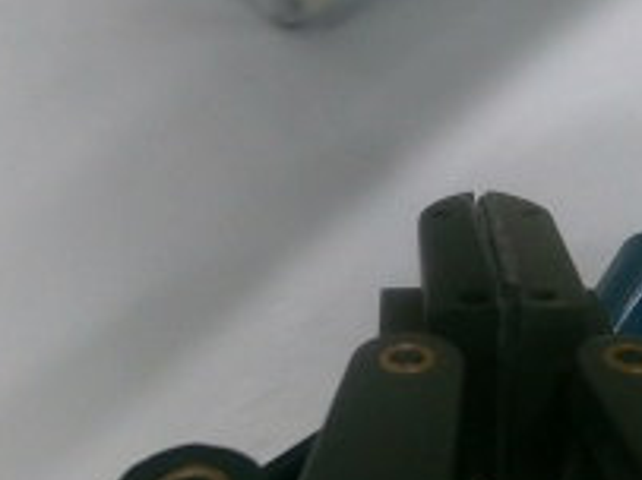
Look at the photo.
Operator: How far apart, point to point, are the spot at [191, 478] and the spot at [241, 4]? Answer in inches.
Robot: The distance is about 5.7 inches.
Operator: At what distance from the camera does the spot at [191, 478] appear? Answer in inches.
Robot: Looks like 2.5 inches.
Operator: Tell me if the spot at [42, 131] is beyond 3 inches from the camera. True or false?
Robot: true
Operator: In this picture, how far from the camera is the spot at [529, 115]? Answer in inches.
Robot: That's 6.5 inches.
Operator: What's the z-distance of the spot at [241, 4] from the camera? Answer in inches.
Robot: Close to 7.2 inches.
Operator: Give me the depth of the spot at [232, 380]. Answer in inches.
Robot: 6.3 inches, roughly.
